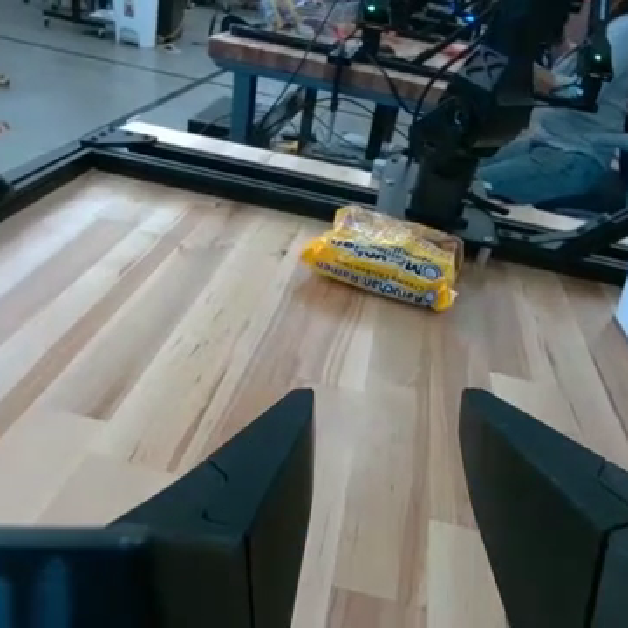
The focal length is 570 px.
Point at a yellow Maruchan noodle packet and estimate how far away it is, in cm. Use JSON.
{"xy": [381, 253], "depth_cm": 47.1}
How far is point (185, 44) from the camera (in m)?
5.64
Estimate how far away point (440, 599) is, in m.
0.26
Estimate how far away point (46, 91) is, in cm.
383.3
